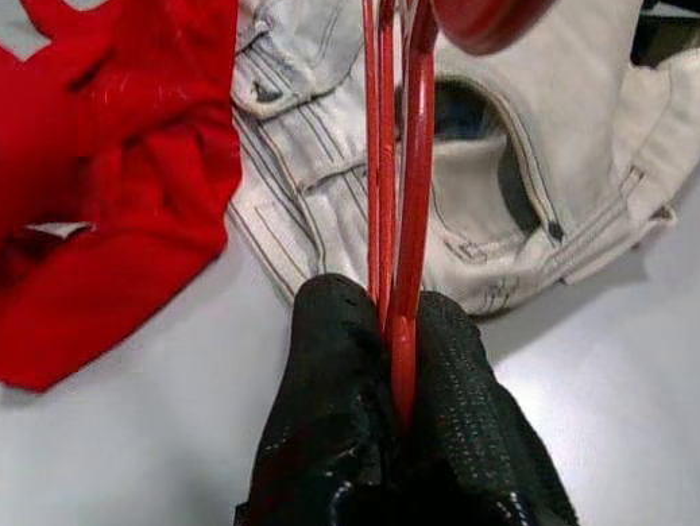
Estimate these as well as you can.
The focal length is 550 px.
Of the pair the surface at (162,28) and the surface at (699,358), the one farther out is the surface at (162,28).
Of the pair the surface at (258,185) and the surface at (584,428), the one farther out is the surface at (258,185).
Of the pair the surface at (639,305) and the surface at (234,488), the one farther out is the surface at (639,305).
